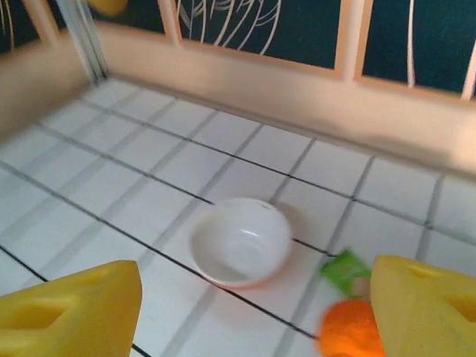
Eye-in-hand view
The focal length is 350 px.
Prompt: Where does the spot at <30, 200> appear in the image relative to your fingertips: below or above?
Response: Above.

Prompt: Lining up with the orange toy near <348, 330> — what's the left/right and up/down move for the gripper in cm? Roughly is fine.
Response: right: 9, down: 21

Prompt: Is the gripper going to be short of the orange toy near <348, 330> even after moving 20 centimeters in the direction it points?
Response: Nope.

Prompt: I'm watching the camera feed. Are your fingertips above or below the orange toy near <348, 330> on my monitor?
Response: Above.

